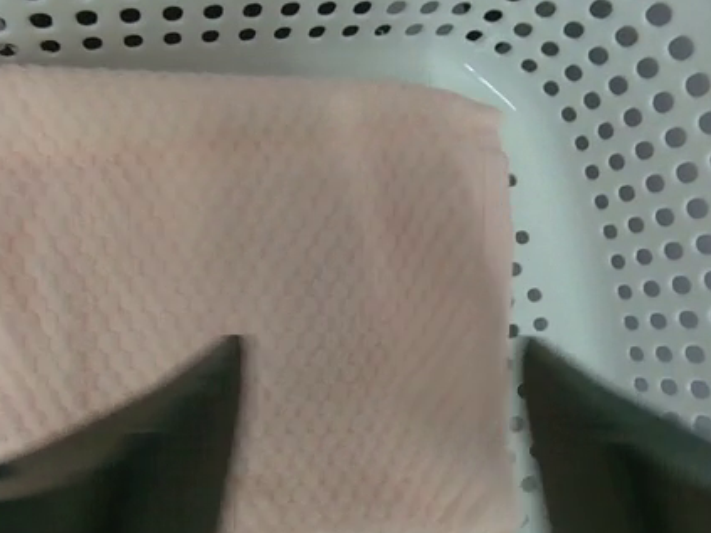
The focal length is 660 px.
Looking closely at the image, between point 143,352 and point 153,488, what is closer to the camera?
point 153,488

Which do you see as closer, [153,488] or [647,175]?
[153,488]

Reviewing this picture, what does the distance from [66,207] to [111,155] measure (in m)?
0.02

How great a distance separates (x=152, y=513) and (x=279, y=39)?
0.485ft

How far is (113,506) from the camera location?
9.2 cm

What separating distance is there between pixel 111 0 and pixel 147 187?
0.160 ft

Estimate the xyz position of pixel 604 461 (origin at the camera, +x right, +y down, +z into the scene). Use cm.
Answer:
(4.1, 3.2, 10.5)

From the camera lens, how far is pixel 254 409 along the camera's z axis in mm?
181

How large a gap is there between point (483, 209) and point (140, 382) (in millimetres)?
107

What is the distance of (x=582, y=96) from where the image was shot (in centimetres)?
21.9

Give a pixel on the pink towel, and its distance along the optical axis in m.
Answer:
[180, 242], 0.186 m

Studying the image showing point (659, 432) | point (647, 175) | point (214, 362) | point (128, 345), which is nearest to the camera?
point (659, 432)

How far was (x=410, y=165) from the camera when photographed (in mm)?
191

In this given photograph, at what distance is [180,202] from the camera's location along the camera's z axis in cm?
18.7

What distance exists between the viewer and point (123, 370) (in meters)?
0.18

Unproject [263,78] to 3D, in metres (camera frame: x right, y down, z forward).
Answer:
(-0.027, -0.055, 0.192)

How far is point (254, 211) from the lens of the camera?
19.0cm

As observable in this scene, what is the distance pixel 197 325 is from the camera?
183mm
